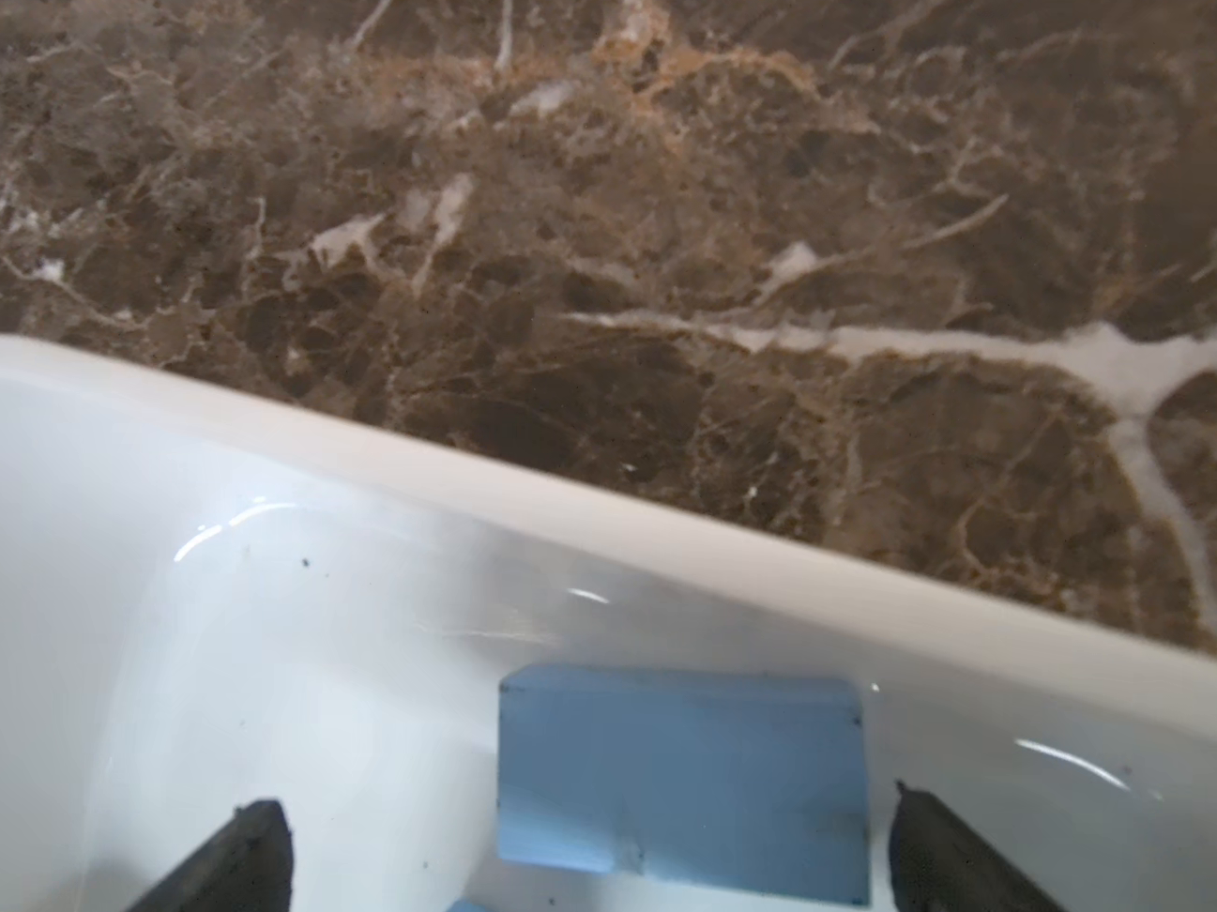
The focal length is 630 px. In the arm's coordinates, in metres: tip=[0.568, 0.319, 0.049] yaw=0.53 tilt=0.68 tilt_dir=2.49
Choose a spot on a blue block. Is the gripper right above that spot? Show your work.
Blue block: at (682, 782)
Where the gripper would land: (608, 808)
Gap right in the picture ≈ 0.012 m
Gap up in the picture ≈ 0.005 m
Picture right, in the arm's axes = (cos(yaw), sin(yaw)) = (cos(0.53), sin(0.53)) = (0.863, 0.506)
Picture up, in the arm's axes = (-sin(yaw), cos(yaw)) = (-0.506, 0.863)
Move = gap right × picture right + gap up × picture up = 0.012 × (0.863, 0.506) + 0.005 × (-0.506, 0.863) = (0.008, 0.010) m
Target = tip + move = (0.568, 0.319) + (0.008, 0.010) = (0.576, 0.329) m
Length of the move = √(0.008² + 0.010²) = 0.013 m
Lined up (within 0.02 m)? 0.013 < 0.02, so yes
